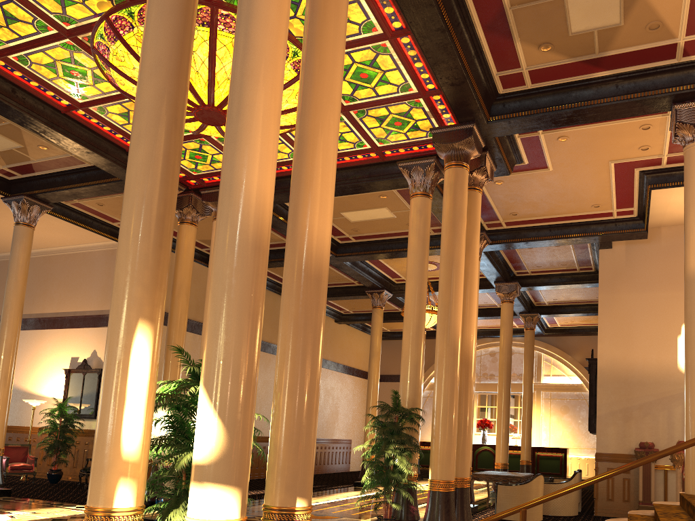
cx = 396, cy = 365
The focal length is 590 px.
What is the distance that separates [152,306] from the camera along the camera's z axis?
13.2 feet

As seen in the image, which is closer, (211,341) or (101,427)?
(211,341)

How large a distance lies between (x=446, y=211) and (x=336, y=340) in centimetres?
1542

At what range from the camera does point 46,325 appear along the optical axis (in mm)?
16243

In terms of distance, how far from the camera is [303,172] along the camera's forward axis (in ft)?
15.0

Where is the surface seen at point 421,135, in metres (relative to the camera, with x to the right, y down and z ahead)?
(0.38, -3.61, 9.26)

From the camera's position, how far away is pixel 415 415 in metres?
8.27

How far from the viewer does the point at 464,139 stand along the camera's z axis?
27.2 ft

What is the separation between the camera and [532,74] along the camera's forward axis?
7656mm

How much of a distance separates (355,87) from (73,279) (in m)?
11.6

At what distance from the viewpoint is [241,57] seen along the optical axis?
3.85 metres

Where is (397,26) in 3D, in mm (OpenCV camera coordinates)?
(-16, -3932, 6846)

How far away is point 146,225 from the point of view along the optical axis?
4028 mm

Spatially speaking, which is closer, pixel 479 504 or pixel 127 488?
pixel 127 488

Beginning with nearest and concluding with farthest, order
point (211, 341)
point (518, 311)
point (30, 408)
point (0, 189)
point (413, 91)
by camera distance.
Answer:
point (211, 341)
point (413, 91)
point (0, 189)
point (30, 408)
point (518, 311)

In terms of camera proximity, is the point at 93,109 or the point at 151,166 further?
the point at 93,109

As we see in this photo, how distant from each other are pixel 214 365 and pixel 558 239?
421 inches

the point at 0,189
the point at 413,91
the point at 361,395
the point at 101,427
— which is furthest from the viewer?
the point at 361,395

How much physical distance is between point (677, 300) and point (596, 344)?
37.6ft

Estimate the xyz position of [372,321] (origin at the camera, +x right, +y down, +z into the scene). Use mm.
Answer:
(-677, -1325, 17891)

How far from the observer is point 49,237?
51.3 feet

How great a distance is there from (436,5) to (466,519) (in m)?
6.48

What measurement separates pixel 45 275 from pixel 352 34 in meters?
13.4
